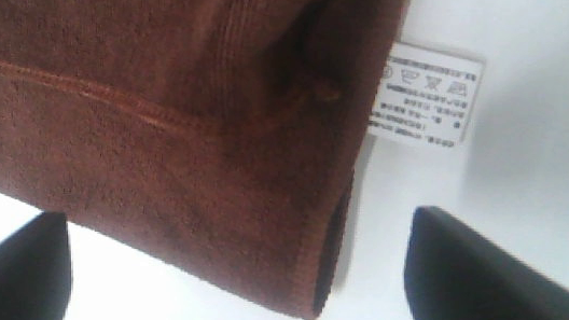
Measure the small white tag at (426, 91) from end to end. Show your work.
True size ≈ 2.5 cm
Endpoints: (413, 143), (437, 51)
Size in pixels = √((437 - 413)² + (143 - 51)²) = 95 px
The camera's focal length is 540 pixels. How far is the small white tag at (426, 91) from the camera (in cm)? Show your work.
Distance from the camera = focal length · true size / size in pixels = 540 · 2.5 / 95 = 14.2 cm
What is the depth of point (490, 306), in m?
0.09
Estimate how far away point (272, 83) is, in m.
0.15
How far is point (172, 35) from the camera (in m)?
0.16
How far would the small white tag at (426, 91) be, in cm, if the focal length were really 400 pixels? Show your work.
Distance from the camera = focal length · true size / size in pixels = 400 · 2.5 / 95 = 10.5 cm
